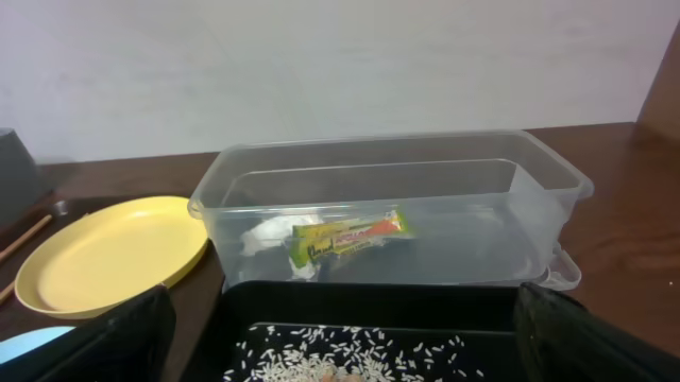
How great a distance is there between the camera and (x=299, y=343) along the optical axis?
0.269 meters

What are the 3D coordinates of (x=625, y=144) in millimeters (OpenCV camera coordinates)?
(449, -70, 531)

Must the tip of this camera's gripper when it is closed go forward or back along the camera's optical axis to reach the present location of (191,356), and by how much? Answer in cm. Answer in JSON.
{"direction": "forward", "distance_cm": 13.2}

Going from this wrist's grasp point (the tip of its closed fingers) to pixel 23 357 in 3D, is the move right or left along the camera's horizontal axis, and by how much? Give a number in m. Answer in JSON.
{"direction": "left", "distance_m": 0.054}

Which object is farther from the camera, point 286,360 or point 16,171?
point 16,171

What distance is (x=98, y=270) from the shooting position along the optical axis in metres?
0.359

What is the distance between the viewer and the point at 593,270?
31.5 cm

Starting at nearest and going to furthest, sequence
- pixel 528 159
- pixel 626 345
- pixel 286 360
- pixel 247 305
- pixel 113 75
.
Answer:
pixel 626 345 → pixel 286 360 → pixel 247 305 → pixel 528 159 → pixel 113 75

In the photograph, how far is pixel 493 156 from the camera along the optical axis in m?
0.366

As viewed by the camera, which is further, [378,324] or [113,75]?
[113,75]

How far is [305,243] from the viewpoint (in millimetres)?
286

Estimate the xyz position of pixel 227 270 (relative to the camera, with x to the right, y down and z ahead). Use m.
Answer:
(-0.097, 0.072, 0.306)

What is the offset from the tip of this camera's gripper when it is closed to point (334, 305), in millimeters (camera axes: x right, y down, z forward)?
(-2, 57, 179)

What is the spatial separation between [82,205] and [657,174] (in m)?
0.779

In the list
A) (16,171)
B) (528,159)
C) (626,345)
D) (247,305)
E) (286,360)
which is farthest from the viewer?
(16,171)

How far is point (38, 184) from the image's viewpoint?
51.5cm

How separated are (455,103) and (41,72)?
0.670 metres

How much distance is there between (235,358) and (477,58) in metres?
0.533

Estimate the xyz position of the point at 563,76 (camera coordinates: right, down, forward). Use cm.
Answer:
(37.3, -18.6, 56.2)

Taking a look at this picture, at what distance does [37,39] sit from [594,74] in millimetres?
878

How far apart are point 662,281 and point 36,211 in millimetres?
711

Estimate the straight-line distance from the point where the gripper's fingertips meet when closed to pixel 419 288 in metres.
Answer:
0.179

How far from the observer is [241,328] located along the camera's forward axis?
0.281 metres

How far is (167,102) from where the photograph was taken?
570mm

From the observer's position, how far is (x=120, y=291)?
0.328 meters

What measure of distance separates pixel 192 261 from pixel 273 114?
1.031 ft

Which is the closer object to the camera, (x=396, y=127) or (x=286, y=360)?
(x=286, y=360)
